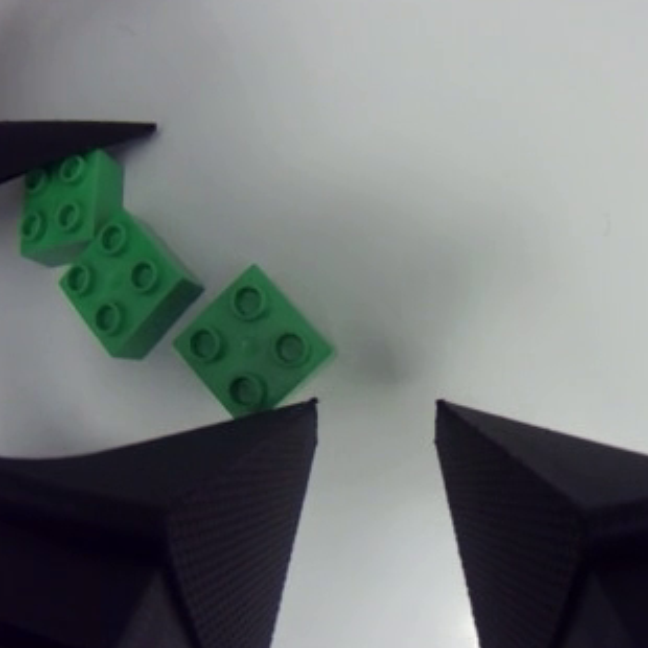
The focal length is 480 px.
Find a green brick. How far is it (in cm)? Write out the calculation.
Position in the image: (249, 343)
Edge pixels: (212, 304), (291, 391)
Span in pixels = sqrt((291 - 212)^2 + (391 - 304)^2) = 118 px
True span ≈ 3.0 cm
Distance from the camera = focal length * true span / span in pixels = 480 * 3.0 / 118 = 12.2 cm
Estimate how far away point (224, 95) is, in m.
0.15
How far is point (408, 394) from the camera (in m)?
0.14
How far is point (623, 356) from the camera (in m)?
0.14
